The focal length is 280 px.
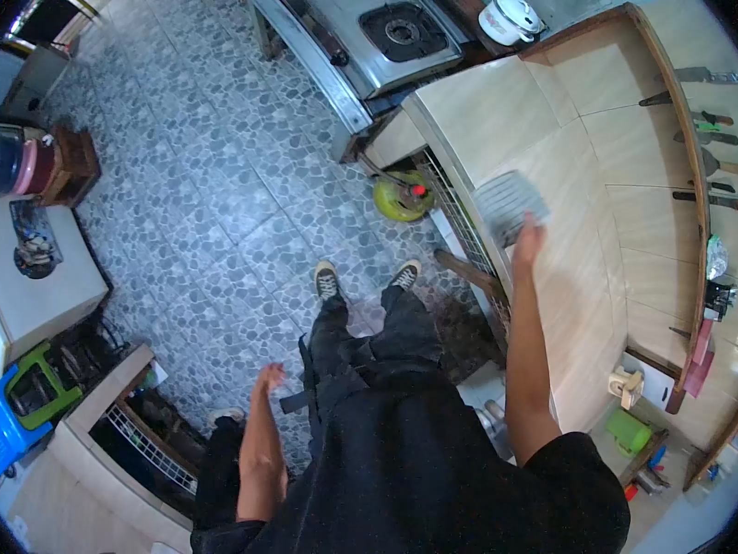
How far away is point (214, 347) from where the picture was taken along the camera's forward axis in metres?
1.396

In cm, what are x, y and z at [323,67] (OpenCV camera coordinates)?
(-13.7, -64.0, 68.3)

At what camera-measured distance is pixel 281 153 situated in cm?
124.3

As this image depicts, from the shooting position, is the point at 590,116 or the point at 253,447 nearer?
the point at 253,447

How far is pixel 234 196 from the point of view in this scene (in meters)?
1.251

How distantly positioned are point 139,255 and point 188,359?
678mm

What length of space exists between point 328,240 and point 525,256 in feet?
3.445

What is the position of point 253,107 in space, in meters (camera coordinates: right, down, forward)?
(-0.590, -0.870, 1.173)

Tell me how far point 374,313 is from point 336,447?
1088mm

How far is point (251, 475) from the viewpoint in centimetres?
34.0

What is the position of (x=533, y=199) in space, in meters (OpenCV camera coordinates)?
(0.307, -0.144, 0.452)

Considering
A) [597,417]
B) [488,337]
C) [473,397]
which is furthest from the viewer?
[473,397]

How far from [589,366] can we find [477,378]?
0.990m

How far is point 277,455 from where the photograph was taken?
16.33 inches

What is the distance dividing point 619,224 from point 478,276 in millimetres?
637

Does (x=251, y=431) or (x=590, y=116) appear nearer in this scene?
(x=251, y=431)

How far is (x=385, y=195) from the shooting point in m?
1.218

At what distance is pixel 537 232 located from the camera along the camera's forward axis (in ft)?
1.485

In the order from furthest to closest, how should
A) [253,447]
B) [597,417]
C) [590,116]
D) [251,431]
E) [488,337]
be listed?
[488,337] → [597,417] → [590,116] → [251,431] → [253,447]

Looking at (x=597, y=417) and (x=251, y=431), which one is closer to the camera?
(x=251, y=431)

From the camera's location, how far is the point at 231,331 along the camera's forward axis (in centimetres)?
136.7

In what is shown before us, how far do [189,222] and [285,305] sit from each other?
2.180ft

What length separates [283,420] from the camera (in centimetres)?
50.3
